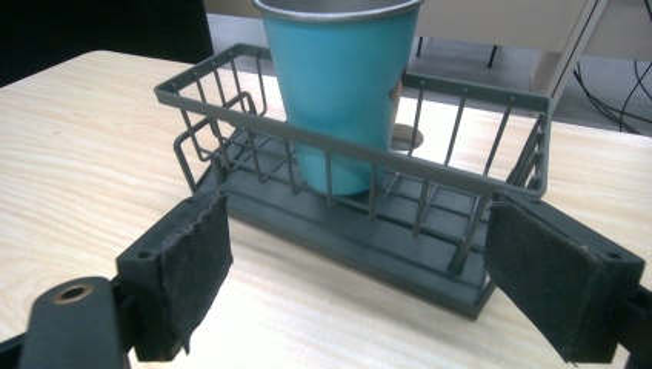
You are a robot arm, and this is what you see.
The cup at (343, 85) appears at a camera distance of 16 centimetres.
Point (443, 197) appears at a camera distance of 23 centimetres.
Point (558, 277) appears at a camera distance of 7 centimetres.
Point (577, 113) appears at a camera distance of 161 centimetres.
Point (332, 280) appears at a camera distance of 22 centimetres.
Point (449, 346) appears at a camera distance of 19 centimetres.
